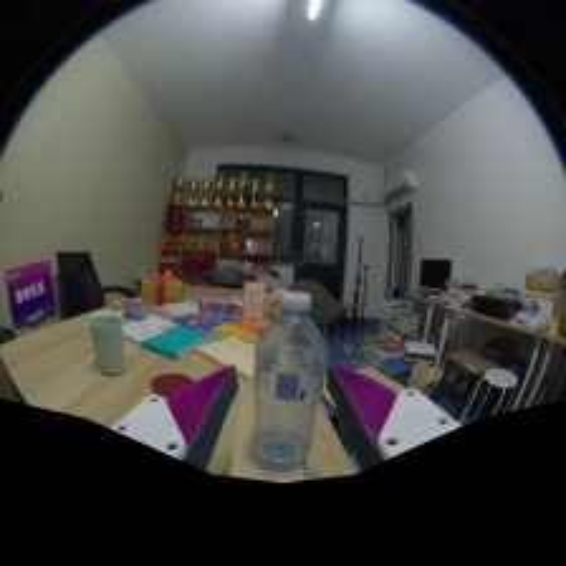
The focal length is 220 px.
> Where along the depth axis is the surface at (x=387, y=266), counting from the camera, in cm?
378.8 cm
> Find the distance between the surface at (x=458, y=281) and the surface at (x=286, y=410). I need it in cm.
190.7 cm
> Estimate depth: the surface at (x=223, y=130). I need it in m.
2.810 m
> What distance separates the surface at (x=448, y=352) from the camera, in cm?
188.0 cm
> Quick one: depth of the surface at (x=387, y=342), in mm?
2108 mm
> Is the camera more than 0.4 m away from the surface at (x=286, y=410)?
no
